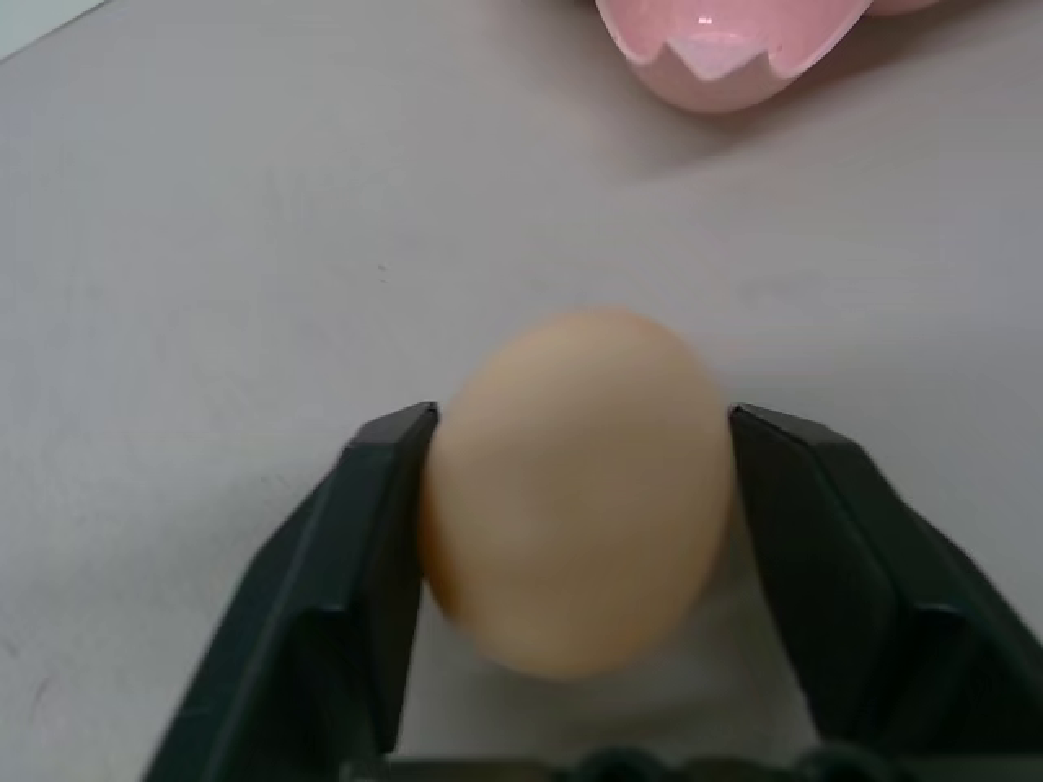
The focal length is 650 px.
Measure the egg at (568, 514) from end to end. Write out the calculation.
Actual size ~ 5.0 cm
Endpoints: (517, 670), (635, 315)
Apparent size = sqrt((635 - 517)**2 + (670 - 315)**2) = 374 px
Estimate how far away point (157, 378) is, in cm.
11.9
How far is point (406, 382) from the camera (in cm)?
11.4
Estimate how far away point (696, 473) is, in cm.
8.3
